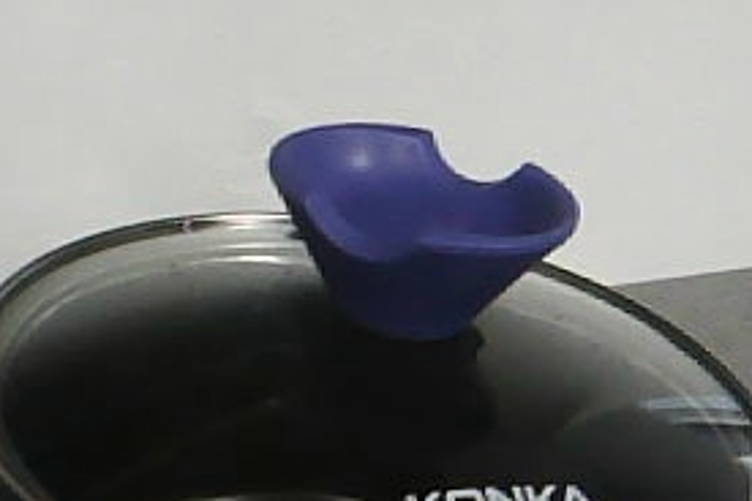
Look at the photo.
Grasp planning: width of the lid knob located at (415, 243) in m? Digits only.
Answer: 0.048
